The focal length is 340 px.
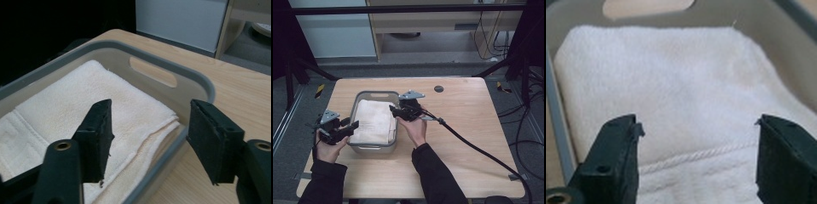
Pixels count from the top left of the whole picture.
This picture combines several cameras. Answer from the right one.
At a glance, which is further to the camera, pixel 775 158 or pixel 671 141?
pixel 671 141

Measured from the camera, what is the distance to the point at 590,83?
20.4 cm

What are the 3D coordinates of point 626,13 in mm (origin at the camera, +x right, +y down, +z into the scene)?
(-48, -77, 303)

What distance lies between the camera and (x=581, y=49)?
22.1 cm

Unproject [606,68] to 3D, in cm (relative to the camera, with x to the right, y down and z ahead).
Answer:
(-4.6, -2.0, 21.0)

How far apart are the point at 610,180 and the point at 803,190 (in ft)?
0.141

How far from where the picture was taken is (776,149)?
9.1cm

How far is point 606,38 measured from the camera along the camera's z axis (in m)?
0.230

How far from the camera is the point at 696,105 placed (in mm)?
218

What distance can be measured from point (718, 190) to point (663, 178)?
0.032 meters

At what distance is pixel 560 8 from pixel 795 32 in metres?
0.179

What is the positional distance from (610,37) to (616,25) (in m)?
0.063

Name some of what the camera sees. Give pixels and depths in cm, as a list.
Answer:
- towel (699, 163): 19.0 cm

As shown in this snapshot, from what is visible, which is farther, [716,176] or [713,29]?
[713,29]

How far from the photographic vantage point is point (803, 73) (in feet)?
0.887

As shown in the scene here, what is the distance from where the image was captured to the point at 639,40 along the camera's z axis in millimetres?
243

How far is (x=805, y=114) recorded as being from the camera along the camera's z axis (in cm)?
25.2

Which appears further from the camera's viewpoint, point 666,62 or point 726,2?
point 726,2
